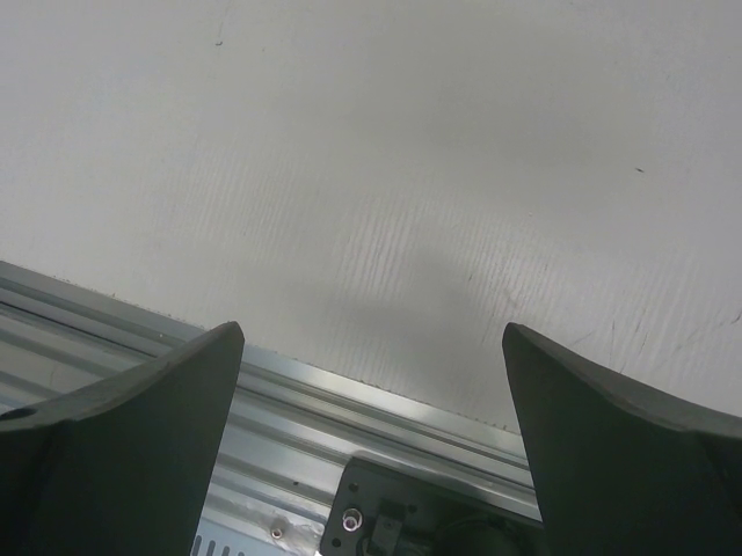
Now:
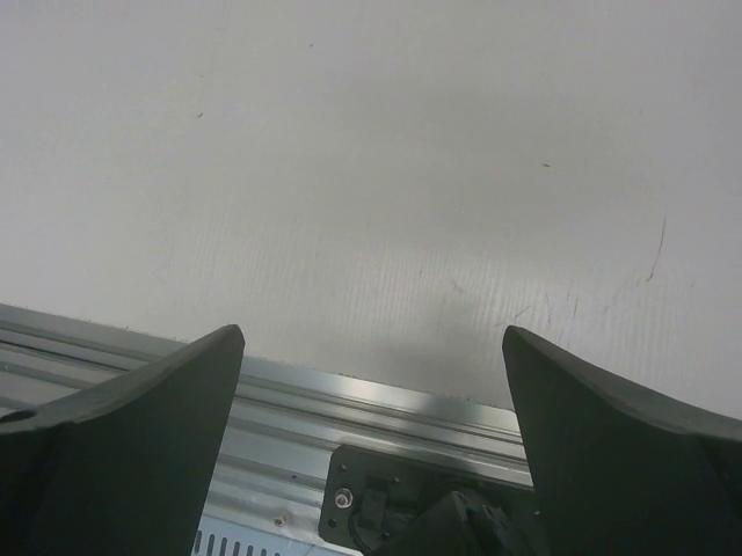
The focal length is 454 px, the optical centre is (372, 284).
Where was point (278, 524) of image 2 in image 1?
[276, 536]
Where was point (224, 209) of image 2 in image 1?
[240, 167]
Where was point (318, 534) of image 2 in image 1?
[318, 551]
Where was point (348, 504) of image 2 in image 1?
[357, 527]
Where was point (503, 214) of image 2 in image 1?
[578, 222]
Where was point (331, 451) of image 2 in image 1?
[340, 464]
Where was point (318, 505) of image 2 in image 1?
[321, 520]
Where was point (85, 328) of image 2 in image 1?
[62, 288]
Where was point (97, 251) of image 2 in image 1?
[81, 199]
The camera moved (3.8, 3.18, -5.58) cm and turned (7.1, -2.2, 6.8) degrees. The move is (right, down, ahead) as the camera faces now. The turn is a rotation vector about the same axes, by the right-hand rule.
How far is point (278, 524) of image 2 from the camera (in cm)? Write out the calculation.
Match in image 1: (276, 536)
Lens distortion: small
Without the rotation = (276, 536) rotated by (-7.1, 2.2, -6.8) degrees = (323, 623)
Shift in y = 623 - 524 = 99 px
Pixels from centre = 623 - 284 = 339 px
Depth = (focal length * move down - pixels from centre * move ahead) / shift = (454 * 3.18 - 339 * (-5.58)) / 99 = (1443.72 - (-1891.62)) / 99 = 3335.34 / 99 = 33.7 cm
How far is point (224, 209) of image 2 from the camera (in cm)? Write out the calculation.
Match in image 1: (240, 167)
Lens distortion: small
Without the rotation = (240, 167) rotated by (-7.1, 2.2, -6.8) degrees = (252, 241)
Shift in y = 241 - 209 = 32 px
Pixels from centre = 241 - 284 = -43 px
Depth = (focal length * move down - pixels from centre * move ahead) / shift = (454 * 3.18 - (-43) * (-5.58)) / 32 = (1443.72 - 239.94) / 32 = 1203.78 / 32 = 37.6 cm
